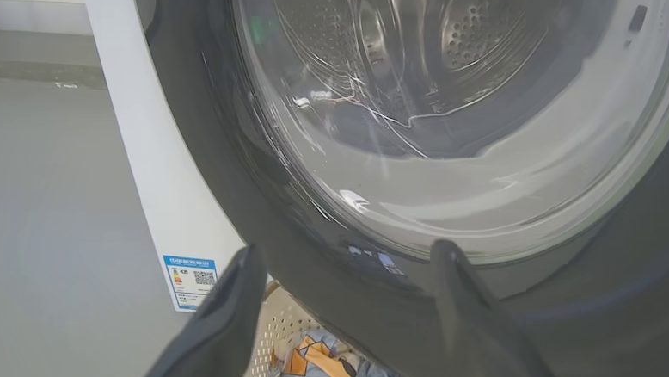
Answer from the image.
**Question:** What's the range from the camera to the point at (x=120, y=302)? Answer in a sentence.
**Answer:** In camera coordinates, the point at (x=120, y=302) has a depth of 24.9 inches.

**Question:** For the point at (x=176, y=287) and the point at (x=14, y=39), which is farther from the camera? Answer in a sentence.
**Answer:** Of the point at (x=176, y=287) and the point at (x=14, y=39), the camera is farther from the point at (x=14, y=39).

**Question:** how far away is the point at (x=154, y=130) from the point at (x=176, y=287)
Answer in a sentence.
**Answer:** The point at (x=154, y=130) lies at a distance from the point at (x=176, y=287) of about 9.6 inches.

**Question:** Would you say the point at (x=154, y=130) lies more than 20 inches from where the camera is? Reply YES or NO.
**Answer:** NO.

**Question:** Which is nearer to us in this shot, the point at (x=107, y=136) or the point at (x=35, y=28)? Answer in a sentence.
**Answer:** Between the point at (x=107, y=136) and the point at (x=35, y=28), the one more in the foreground is the point at (x=107, y=136).

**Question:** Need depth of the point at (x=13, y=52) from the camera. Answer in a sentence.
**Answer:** In camera coordinates, the point at (x=13, y=52) has a depth of 43.2 inches.

